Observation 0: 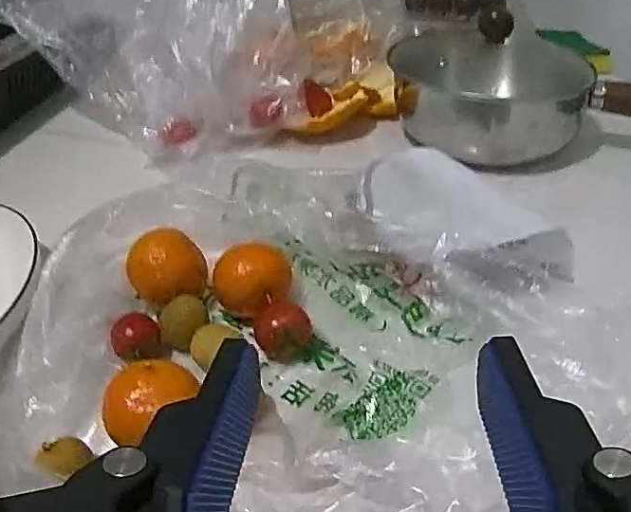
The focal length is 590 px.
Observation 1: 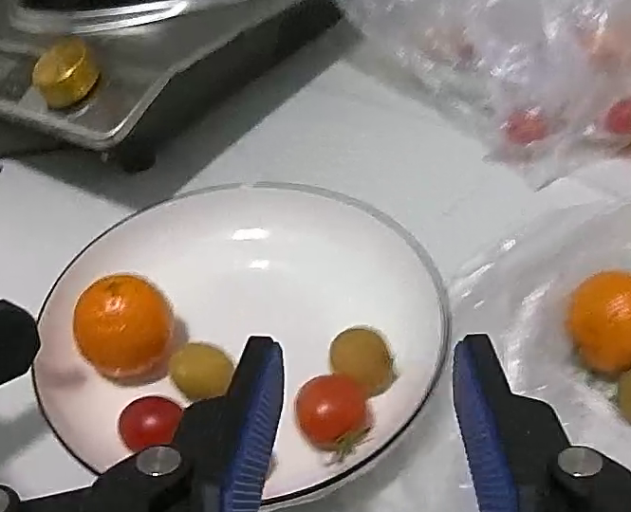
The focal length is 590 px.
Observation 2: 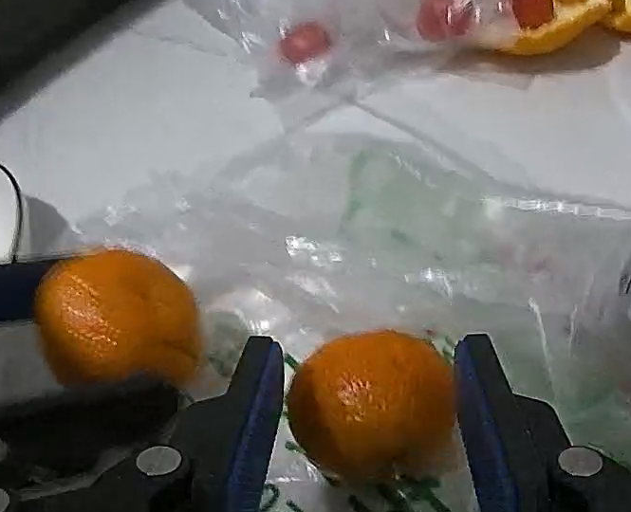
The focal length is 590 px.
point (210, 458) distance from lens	0.087 m
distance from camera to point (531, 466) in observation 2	0.079 m
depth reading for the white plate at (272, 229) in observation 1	0.299 m
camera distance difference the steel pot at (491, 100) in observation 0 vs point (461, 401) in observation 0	0.137 m
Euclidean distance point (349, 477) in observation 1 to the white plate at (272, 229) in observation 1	0.148 m
